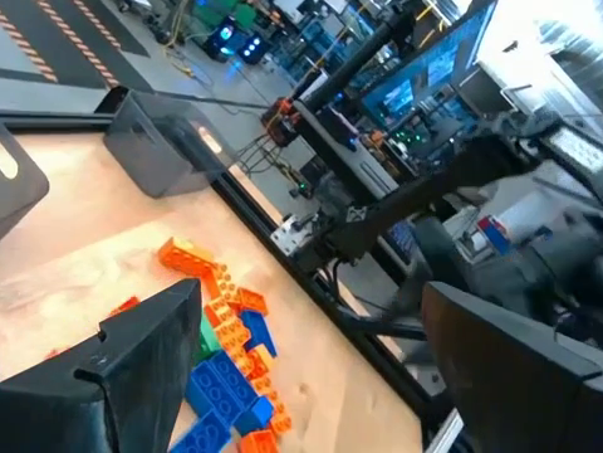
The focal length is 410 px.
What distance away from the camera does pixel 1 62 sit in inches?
76.18

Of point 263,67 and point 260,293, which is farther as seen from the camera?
point 263,67

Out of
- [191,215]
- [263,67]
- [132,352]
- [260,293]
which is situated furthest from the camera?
[263,67]

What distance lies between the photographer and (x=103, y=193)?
0.51m

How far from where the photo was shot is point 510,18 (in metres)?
4.32

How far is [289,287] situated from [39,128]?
456mm

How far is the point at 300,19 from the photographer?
186.41 inches

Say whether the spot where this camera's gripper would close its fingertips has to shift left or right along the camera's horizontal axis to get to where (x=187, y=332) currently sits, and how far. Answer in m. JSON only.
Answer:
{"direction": "left", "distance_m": 0.029}

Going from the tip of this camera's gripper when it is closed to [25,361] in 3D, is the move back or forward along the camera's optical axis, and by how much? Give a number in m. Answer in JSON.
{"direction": "forward", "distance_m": 0.190}

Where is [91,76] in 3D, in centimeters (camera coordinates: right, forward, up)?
(-135.9, 253.5, 96.9)

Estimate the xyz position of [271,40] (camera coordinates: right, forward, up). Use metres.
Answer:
(-0.360, 4.845, 2.207)

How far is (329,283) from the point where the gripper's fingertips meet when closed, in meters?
0.70

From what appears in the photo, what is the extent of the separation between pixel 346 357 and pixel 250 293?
0.801ft

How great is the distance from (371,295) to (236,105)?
156.38 inches

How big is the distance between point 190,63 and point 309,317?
4328 mm

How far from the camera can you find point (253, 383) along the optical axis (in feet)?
1.49

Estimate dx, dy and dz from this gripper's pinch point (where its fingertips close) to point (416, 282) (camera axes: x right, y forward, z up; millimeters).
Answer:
(101, 269, -31)

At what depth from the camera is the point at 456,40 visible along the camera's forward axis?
1.21 m

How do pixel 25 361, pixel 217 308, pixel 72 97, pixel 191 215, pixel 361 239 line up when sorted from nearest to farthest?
1. pixel 25 361
2. pixel 217 308
3. pixel 191 215
4. pixel 361 239
5. pixel 72 97

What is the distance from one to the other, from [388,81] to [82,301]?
1066mm

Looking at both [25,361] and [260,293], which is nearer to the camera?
[25,361]

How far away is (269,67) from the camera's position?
496.2cm

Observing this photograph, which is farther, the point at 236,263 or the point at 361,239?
the point at 361,239

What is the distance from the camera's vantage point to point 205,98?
3.97 metres

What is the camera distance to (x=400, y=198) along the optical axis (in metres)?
0.65

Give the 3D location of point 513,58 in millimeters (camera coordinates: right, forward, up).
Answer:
(2325, 4637, 1850)

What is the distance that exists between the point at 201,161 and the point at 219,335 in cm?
37.4
